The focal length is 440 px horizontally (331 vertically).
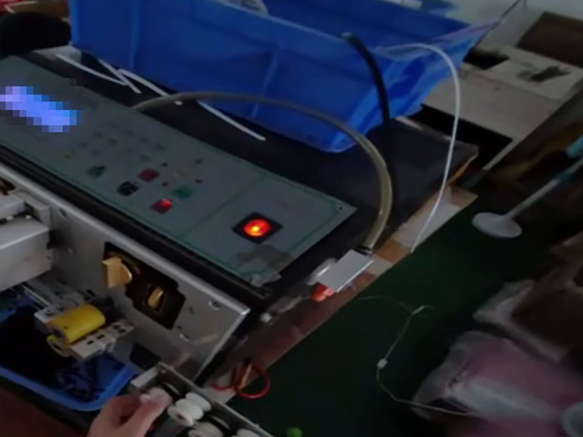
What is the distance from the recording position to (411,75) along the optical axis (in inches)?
19.29

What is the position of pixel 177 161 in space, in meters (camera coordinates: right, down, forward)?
(-0.101, -0.067, 0.420)

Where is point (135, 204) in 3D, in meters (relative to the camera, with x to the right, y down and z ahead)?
(-0.130, -0.022, 0.381)

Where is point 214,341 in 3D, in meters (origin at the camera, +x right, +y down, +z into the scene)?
(-0.059, 0.135, 0.365)

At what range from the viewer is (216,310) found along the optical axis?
34.3 centimetres

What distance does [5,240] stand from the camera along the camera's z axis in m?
0.34

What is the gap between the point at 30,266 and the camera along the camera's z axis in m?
0.38

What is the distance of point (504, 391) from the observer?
165.5 cm

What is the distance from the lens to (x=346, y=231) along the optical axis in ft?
1.32

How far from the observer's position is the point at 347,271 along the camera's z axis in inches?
34.15

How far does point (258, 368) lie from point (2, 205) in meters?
0.45

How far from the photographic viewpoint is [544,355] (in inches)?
75.40

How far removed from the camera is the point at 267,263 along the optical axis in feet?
1.17
